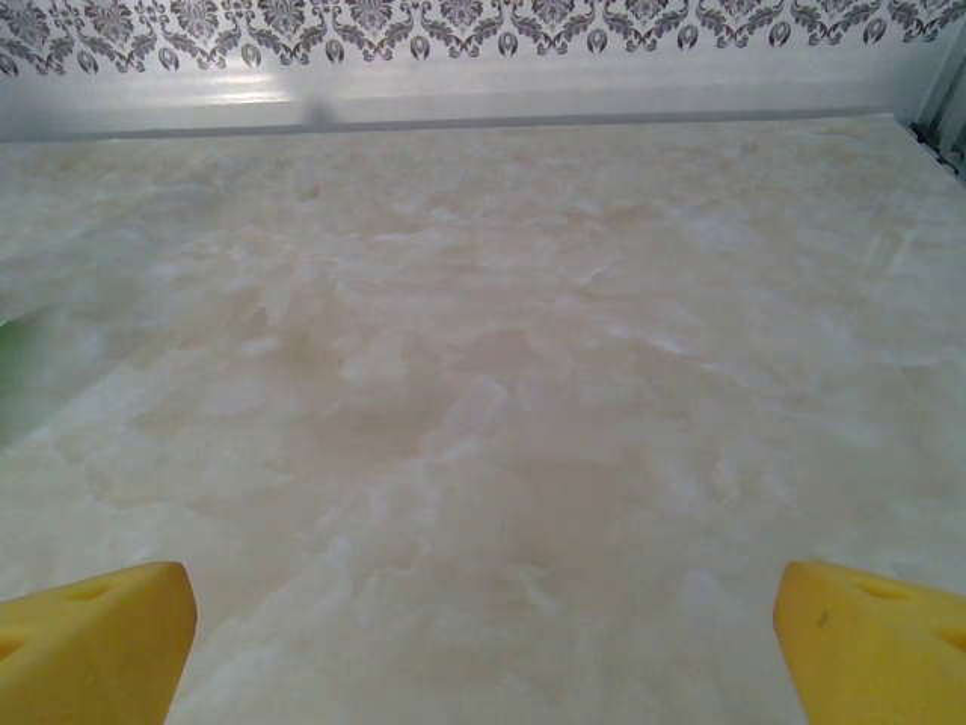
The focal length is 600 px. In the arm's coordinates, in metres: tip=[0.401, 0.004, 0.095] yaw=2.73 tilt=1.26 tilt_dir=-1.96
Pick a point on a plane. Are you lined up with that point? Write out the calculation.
Plane: at (3, 328)
Spot straight below the gripper: below the picture
Gap right in the picture ≈ -0.234 m
Gap up in the picture ≈ 0.173 m
Picture right, in the arm's axes = (cos(yaw), sin(yaw)) = (cos(2.73), sin(2.73)) = (-0.916, 0.400)
Picture up, in the arm's axes = (-sin(yaw), cos(yaw)) = (-0.400, -0.916)
Move = gap right × picture right + gap up × picture up = -0.234 × (-0.916, 0.400) + 0.173 × (-0.400, -0.916) = (0.145, -0.252) m
Target = tip + move = (0.401, 0.004) + (0.145, -0.252) = (0.546, -0.248) m
Distance to move = √(0.145² + (-0.252)²) = 0.291 m
Lined up (within 0.02 m)? 0.291 ≥ 0.02, so no
